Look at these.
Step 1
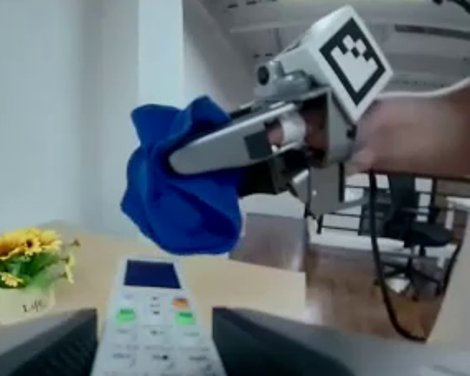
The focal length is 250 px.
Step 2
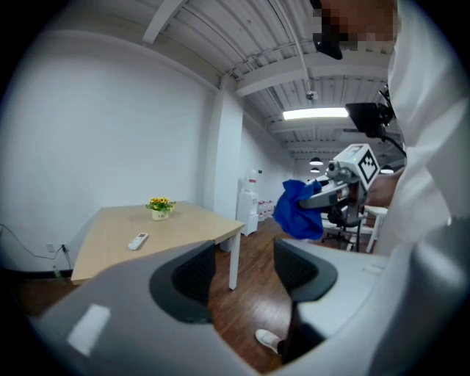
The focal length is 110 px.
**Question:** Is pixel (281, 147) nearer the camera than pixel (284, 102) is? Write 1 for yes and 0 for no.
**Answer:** 0

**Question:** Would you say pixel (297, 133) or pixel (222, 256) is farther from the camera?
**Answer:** pixel (297, 133)

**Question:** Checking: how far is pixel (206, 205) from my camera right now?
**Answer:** about 1.43 m

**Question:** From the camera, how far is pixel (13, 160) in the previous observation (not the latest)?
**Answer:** about 0.61 m

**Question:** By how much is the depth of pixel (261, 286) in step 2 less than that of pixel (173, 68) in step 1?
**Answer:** 0.41 m

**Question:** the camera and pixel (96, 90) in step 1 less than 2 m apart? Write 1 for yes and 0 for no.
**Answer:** 1

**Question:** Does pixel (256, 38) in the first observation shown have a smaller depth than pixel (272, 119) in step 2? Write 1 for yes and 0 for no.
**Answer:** 0

